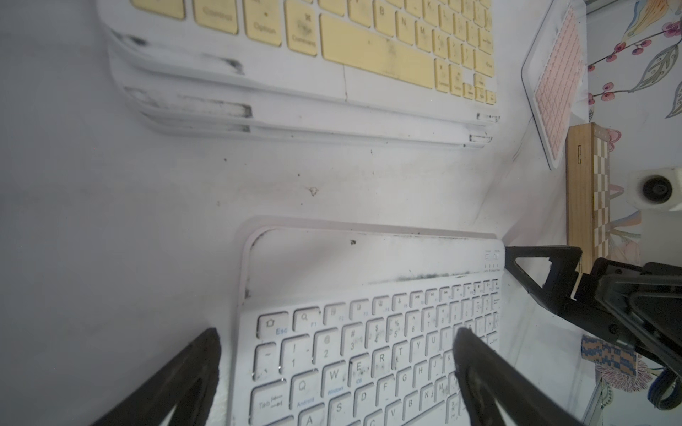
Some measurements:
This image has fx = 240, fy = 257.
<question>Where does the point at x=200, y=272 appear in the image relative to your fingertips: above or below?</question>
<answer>above</answer>
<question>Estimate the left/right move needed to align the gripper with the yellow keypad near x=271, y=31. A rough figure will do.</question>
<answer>left: 1 inch</answer>
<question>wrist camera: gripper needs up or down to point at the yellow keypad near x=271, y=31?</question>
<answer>up</answer>
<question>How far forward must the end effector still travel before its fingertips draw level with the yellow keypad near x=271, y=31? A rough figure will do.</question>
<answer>about 2 inches</answer>
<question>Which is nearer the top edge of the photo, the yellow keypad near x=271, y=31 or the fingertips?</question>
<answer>the yellow keypad near x=271, y=31</answer>
